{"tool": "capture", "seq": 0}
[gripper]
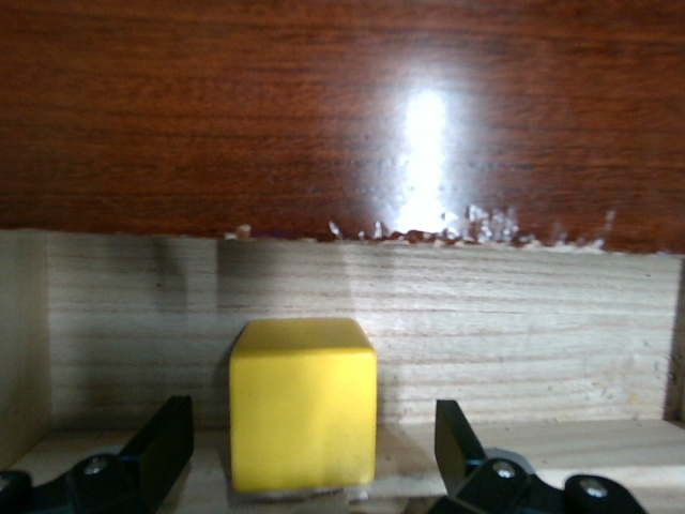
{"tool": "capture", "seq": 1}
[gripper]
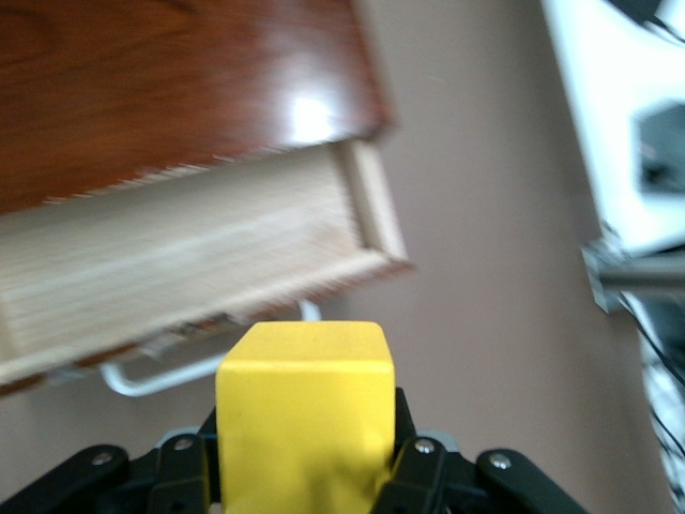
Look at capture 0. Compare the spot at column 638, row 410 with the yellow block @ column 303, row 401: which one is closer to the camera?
yellow block @ column 303, row 401
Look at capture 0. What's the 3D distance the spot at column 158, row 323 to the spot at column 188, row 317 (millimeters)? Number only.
12
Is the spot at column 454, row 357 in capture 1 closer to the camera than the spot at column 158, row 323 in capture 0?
No
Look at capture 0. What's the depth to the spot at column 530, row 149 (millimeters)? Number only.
101
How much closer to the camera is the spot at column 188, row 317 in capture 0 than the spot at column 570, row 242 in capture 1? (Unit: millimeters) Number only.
391
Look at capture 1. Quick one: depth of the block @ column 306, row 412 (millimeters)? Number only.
114
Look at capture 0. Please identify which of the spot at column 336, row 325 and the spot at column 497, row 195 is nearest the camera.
spot at column 497, row 195
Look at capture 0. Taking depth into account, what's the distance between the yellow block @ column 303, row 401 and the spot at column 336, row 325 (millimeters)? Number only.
39
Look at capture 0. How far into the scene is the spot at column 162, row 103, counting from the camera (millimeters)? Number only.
91
